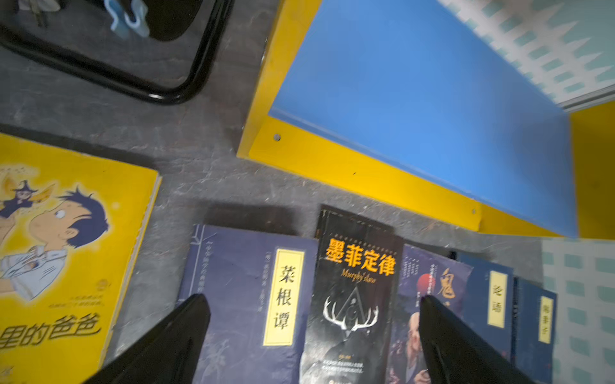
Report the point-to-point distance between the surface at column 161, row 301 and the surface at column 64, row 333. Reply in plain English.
About 6.9 cm.
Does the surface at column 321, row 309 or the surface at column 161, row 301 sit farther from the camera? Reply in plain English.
The more distant is the surface at column 321, row 309.
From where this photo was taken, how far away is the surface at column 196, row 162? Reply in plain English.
It's roughly 25.5 cm from the lens.
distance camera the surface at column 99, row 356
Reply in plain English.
The surface at column 99, row 356 sits about 19.0 cm away.
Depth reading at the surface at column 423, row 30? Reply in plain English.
About 22.8 cm.
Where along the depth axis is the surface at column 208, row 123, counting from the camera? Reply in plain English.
Its depth is about 26.5 cm.
